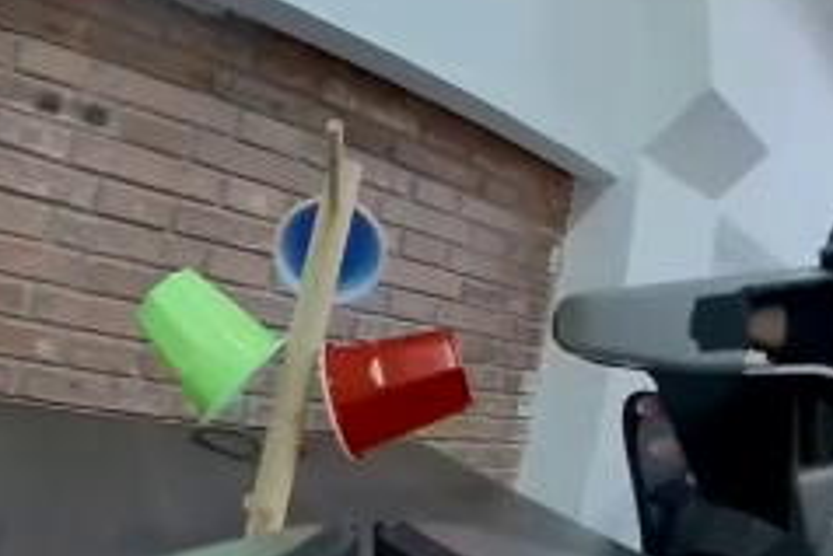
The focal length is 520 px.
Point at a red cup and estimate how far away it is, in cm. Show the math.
Location: (386, 389)
Endpoints: (327, 407), (460, 363)
Size in pixels = sqrt((460 - 327)^2 + (407 - 363)^2) = 140 px
True size: about 8.0 cm
Depth = focal length * true size / size in pixels = 520 * 8.0 / 140 = 29.7 cm
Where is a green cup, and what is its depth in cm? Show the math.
Location: (204, 340)
Endpoints: (168, 366), (232, 302)
Size in pixels = sqrt((232 - 168)^2 + (366 - 302)^2) = 91 px
True size: about 5.3 cm
Depth = focal length * true size / size in pixels = 520 * 5.3 / 91 = 30.3 cm
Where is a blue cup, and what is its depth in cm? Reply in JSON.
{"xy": [292, 246], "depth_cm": 34.4}
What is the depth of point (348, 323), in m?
0.97
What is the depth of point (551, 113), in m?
1.04
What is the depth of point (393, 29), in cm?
84.4
